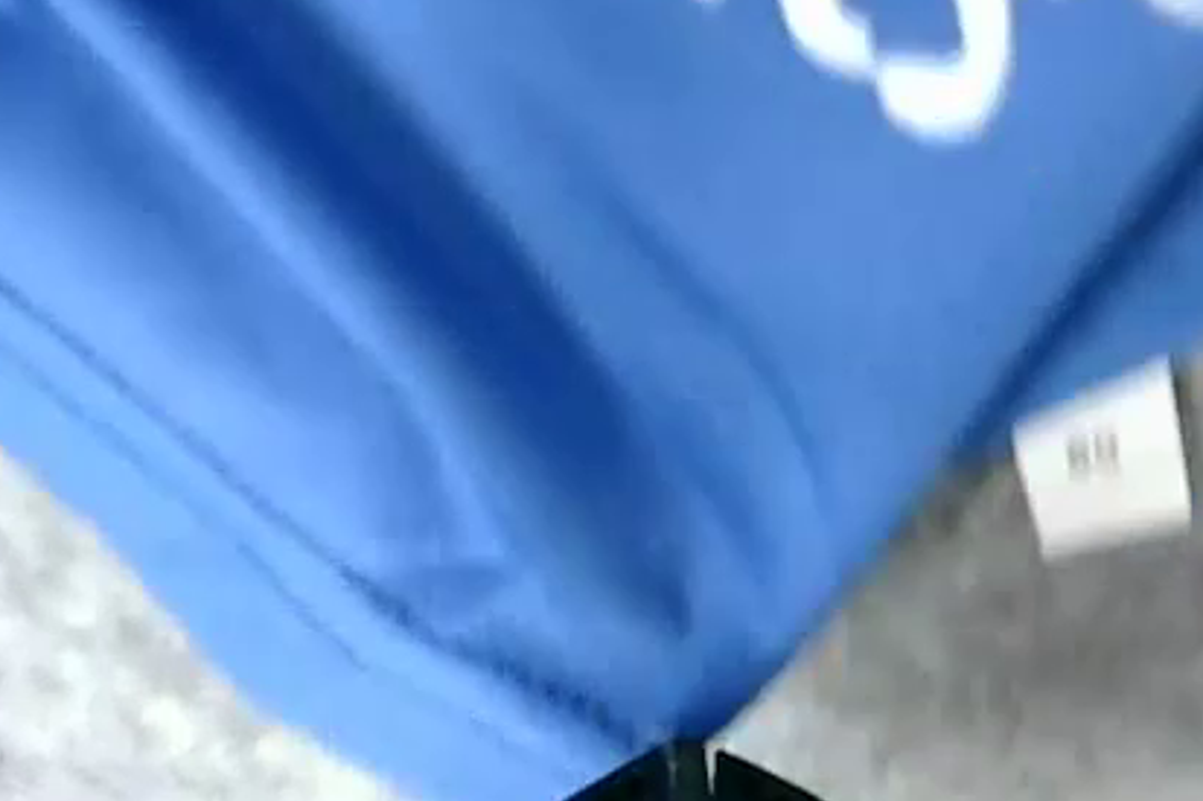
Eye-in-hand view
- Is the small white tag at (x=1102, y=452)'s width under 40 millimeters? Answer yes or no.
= yes
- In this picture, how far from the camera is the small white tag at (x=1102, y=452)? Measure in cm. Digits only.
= 13.7
